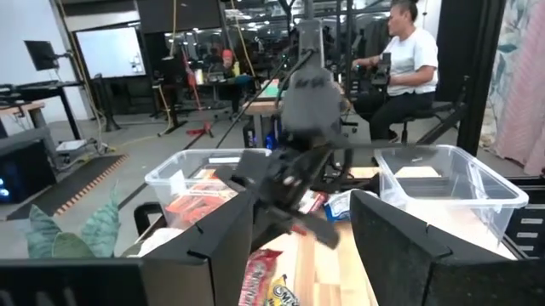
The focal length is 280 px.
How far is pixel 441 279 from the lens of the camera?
2.19 inches

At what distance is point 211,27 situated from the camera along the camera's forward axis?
4.331 meters

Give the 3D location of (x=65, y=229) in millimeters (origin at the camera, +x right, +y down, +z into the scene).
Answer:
(-1692, 598, 2193)

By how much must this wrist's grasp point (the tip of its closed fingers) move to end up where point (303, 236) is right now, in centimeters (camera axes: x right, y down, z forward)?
(5.2, 16.0, 49.3)

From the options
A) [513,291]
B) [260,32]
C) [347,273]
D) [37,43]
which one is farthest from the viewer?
[260,32]

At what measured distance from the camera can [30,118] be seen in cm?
327.0

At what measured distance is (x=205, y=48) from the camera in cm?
445.2

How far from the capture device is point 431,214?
1.417ft

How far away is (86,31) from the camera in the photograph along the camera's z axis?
475.5 centimetres

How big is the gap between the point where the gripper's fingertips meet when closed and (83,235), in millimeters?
355

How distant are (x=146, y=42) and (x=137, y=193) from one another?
2870 mm

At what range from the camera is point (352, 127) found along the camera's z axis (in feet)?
12.148

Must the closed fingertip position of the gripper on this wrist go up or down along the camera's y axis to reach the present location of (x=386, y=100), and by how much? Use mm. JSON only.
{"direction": "up", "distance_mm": 452}

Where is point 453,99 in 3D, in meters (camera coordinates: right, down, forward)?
(1.716, -0.532, 2.628)

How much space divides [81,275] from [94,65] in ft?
19.971

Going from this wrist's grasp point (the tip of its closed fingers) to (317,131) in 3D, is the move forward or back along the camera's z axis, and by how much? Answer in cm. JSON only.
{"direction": "forward", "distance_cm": 19.9}

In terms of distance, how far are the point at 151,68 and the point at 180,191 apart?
4.485 metres

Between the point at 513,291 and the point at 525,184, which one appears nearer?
the point at 513,291

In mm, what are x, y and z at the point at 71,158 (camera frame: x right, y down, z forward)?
(-2681, 47, 3595)

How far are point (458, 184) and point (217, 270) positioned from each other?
0.678 metres

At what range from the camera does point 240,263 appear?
0.278ft

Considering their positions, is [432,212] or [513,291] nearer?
[513,291]

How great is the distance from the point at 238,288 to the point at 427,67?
2141mm

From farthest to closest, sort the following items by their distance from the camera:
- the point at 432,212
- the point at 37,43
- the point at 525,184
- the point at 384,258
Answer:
the point at 37,43
the point at 525,184
the point at 432,212
the point at 384,258

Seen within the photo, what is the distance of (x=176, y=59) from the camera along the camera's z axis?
4.071 meters

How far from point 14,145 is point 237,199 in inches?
147.20
